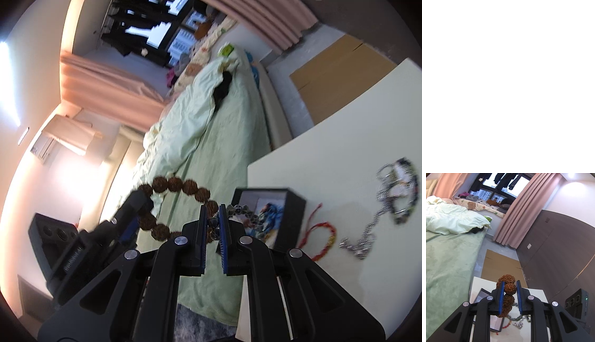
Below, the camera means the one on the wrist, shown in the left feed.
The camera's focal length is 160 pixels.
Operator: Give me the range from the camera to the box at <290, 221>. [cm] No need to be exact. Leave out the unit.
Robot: 18
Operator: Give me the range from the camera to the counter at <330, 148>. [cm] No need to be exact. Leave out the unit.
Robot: 20
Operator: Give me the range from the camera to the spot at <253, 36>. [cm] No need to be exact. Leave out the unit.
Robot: 113
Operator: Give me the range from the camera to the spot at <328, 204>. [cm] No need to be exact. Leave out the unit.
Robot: 17
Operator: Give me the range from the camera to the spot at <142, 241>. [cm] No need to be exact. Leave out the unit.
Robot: 93
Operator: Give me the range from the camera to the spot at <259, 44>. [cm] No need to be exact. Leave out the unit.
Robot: 120
